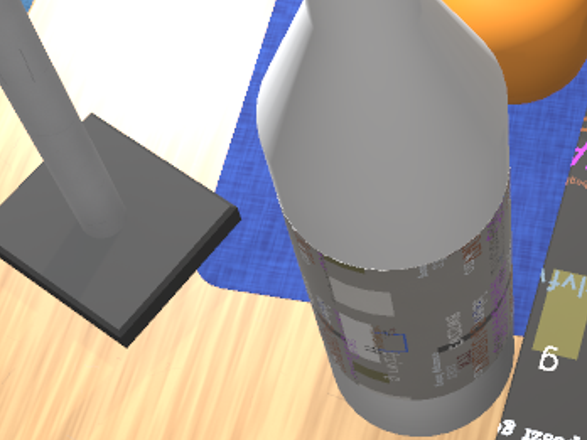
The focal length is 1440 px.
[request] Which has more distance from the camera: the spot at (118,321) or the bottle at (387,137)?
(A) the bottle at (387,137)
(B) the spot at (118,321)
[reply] B
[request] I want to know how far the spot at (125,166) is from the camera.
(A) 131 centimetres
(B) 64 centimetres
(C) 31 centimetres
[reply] B
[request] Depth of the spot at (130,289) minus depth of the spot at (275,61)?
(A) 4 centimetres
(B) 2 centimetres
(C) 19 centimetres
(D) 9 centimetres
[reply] C
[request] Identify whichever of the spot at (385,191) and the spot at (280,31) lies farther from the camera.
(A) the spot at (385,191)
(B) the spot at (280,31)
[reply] B
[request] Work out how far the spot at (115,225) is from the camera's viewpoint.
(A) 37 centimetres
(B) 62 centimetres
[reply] B
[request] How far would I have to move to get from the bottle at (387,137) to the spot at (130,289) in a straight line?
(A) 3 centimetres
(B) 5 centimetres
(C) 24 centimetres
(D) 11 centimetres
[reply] C
